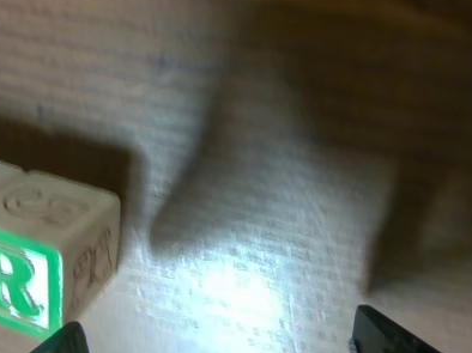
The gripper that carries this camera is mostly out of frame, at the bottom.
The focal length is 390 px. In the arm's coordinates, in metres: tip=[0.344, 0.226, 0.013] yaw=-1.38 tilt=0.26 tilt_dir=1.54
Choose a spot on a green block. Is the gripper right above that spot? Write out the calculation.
Green block: pixel (8, 267)
Where the gripper would land: (227, 295)
Gap right in the image ≈ -0.045 m
Gap up in the image ≈ 0.021 m
Image right, in the arm's axes = (cos(yaw), sin(yaw)) = (cos(-1.38), sin(-1.38)) = (0.190, -0.982)
Image up, in the arm's axes = (-sin(yaw), cos(yaw)) = (0.982, 0.190)
Move = gap right · image right + gap up · image up = -0.045 · (0.190, -0.982) + 0.021 · (0.982, 0.190) = (0.012, 0.048) m
Target = tip + move = (0.344, 0.226) + (0.012, 0.048) = (0.356, 0.274) m
Distance to move = √(0.012² + 0.048²) = 0.049 m
Lined up (within 0.02 m)? 0.049 ≥ 0.02, so no
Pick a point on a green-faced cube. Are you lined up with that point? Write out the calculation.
Green-faced cube: pixel (35, 235)
Where the gripper would land: (227, 295)
Gap right in the image ≈ -0.038 m
Gap up in the image ≈ 0.029 m
Image right, in the arm's axes = (cos(yaw), sin(yaw)) = (cos(-1.38), sin(-1.38)) = (0.190, -0.982)
Image up, in the arm's axes = (-sin(yaw), cos(yaw)) = (0.982, 0.190)
Move = gap right · image right + gap up · image up = -0.038 · (0.190, -0.982) + 0.029 · (0.982, 0.190) = (0.021, 0.043) m
Target = tip + move = (0.344, 0.226) + (0.021, 0.043) = (0.365, 0.269) m
Distance to move = √(0.021² + 0.043²) = 0.048 m
Lined up (within 0.02 m)? 0.048 ≥ 0.02, so no
